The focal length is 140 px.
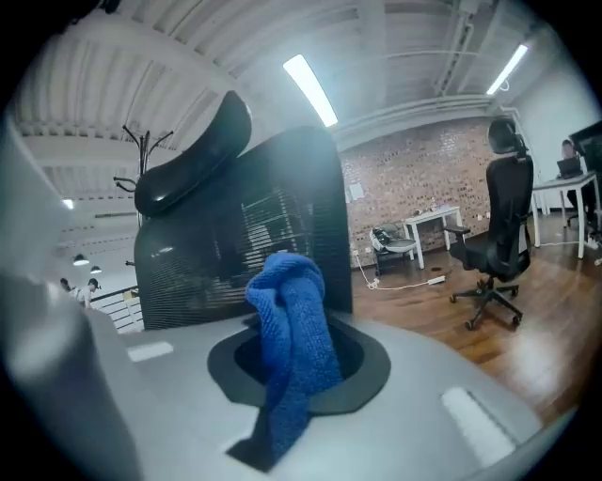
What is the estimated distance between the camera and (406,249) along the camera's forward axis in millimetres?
1601

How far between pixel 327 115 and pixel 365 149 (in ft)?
3.992

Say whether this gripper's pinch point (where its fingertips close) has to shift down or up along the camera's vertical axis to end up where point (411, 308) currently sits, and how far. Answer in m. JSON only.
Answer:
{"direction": "down", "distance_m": 0.639}

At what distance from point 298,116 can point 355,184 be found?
1.536 meters

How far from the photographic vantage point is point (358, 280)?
6.803ft

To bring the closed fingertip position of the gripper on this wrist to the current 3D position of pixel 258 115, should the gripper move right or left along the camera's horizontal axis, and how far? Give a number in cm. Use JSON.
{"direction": "left", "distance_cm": 62.9}

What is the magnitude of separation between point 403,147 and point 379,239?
1.815 m

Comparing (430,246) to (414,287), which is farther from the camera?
(430,246)

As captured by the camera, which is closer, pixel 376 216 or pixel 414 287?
pixel 414 287

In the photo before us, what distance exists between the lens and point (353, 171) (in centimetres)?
247.0

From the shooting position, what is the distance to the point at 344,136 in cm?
223.9

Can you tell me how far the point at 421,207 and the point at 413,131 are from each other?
1.465 meters

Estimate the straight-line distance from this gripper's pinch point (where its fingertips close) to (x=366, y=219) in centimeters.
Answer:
263.7

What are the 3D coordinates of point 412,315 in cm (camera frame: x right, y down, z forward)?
(100.4, 71.2, 100.9)

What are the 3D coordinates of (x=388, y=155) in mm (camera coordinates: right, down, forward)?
(1569, -1512, 2163)

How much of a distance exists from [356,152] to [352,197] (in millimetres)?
907

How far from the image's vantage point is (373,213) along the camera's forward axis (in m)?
2.377

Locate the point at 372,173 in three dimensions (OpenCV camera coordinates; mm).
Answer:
(1280, -1187, 2334)

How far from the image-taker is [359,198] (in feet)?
8.110

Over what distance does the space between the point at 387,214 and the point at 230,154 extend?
8.678ft

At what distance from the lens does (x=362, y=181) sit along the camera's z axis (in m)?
2.420

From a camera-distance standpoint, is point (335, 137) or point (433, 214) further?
point (335, 137)

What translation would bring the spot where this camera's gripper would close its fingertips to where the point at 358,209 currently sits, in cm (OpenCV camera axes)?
(104.5, -58.1, 238.3)

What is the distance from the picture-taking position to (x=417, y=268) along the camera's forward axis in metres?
1.757

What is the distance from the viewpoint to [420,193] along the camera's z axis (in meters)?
1.980
